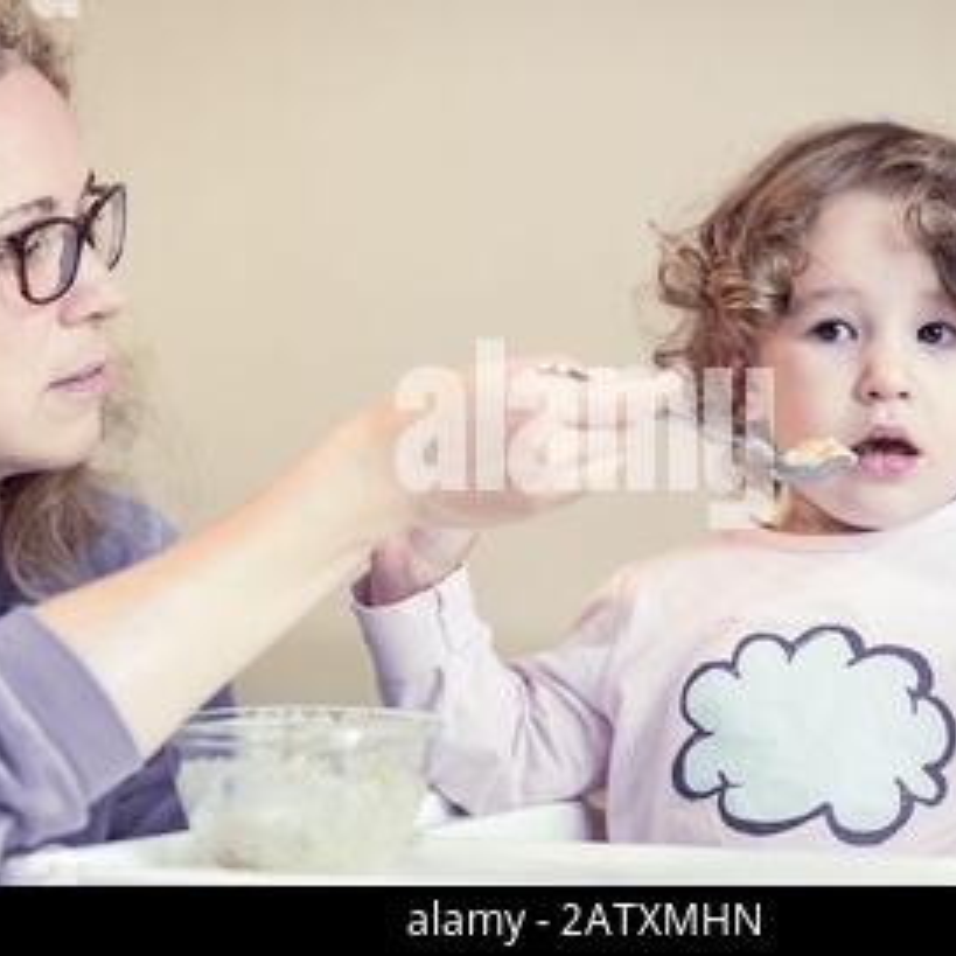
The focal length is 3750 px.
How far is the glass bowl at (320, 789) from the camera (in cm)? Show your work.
Edges: (177, 789), (428, 789)
Actual span ≈ 11.2 cm
Span in pixels = 428 - 177 = 251 px
Depth = focal length * actual span / span in pixels = 3750 * 11.2 / 251 = 167.3 cm
